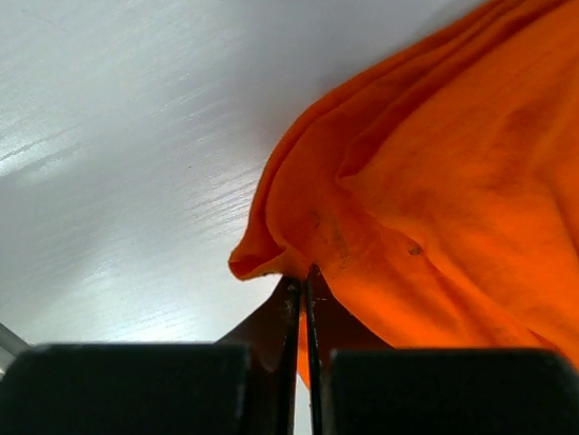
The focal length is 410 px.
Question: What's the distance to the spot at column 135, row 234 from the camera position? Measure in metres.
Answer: 0.181 metres.

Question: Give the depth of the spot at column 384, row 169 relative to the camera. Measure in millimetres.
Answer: 148 millimetres.

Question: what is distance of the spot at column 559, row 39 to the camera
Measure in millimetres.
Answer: 125 millimetres.

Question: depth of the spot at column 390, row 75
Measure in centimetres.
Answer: 13.7 centimetres.

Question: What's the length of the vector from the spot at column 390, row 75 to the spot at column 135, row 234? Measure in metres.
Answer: 0.122 metres.

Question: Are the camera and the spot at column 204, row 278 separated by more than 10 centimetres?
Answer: Yes.

